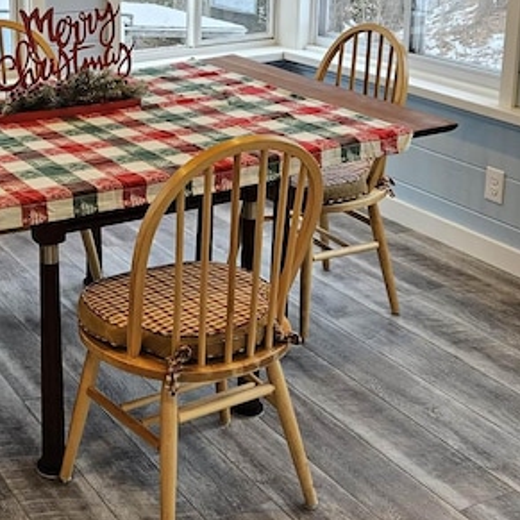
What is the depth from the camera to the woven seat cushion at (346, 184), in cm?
318.5
